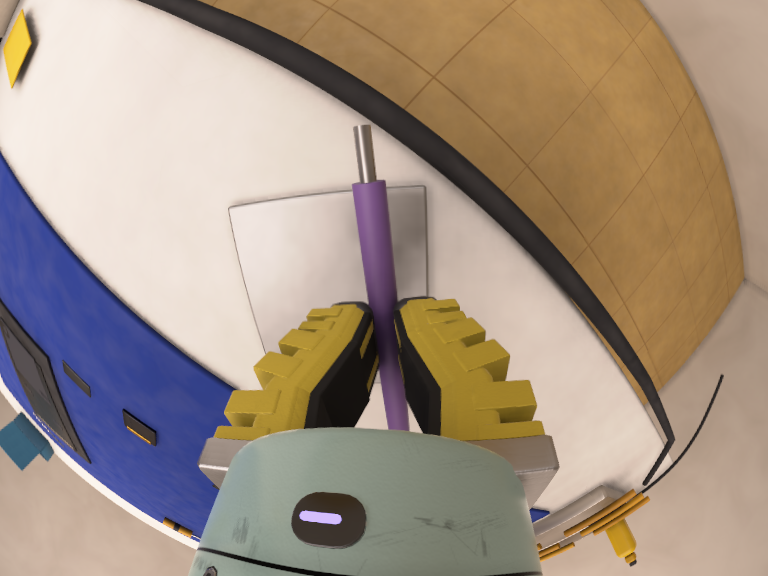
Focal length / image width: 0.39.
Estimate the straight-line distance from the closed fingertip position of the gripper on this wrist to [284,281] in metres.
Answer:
0.10

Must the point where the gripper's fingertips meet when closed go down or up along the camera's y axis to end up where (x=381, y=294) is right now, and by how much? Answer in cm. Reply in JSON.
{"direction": "up", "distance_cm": 2.1}

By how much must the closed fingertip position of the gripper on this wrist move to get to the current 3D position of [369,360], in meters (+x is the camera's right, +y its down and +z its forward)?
(-0.006, 0.004, -0.005)

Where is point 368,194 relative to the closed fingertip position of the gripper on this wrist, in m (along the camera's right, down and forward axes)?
(-0.006, -0.054, -0.021)

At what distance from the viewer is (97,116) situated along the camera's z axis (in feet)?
0.41

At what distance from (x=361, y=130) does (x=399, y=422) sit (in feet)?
0.44

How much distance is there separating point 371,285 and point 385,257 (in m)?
0.01

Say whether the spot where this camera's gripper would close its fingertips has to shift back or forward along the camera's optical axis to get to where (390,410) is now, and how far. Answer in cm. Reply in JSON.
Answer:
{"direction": "forward", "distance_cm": 2.4}

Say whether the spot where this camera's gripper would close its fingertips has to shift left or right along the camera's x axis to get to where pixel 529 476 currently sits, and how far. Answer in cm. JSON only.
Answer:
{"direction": "right", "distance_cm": 2.8}

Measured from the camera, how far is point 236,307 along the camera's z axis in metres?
0.19

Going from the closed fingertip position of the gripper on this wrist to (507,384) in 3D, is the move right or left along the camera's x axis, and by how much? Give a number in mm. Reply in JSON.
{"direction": "right", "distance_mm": 30}

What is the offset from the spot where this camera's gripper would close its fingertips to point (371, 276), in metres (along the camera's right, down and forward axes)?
(-0.005, -0.027, -0.007)

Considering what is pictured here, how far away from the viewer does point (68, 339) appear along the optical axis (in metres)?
0.21

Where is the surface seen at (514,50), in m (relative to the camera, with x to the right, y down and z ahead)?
(0.407, -0.741, 0.659)

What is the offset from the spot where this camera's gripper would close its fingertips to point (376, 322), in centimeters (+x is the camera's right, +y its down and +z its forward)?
(-0.4, -0.9, 0.2)

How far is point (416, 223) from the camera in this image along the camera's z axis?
16.6cm

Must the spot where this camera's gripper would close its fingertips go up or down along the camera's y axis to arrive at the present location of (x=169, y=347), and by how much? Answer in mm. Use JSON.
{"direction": "down", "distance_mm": 27}

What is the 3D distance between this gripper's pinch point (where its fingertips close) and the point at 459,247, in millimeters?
89

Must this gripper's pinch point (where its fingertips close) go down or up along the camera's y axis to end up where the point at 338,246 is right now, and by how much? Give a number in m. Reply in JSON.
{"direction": "up", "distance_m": 0.047}
